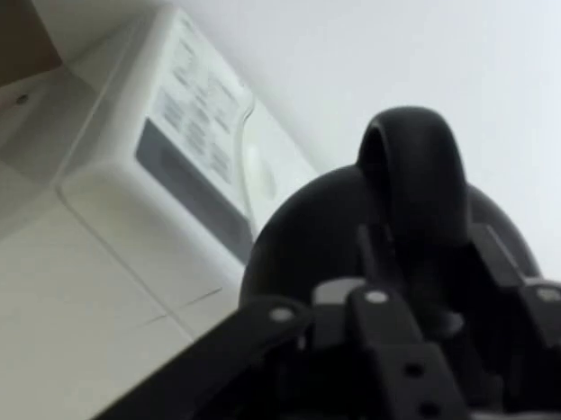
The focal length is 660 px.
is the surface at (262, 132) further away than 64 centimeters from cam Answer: no
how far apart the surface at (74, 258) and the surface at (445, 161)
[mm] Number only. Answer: 169
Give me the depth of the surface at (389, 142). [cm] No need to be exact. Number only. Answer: 17
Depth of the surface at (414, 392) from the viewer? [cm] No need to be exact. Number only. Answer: 9
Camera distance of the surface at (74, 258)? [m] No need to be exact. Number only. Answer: 0.27
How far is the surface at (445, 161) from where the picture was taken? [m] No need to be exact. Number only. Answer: 0.16
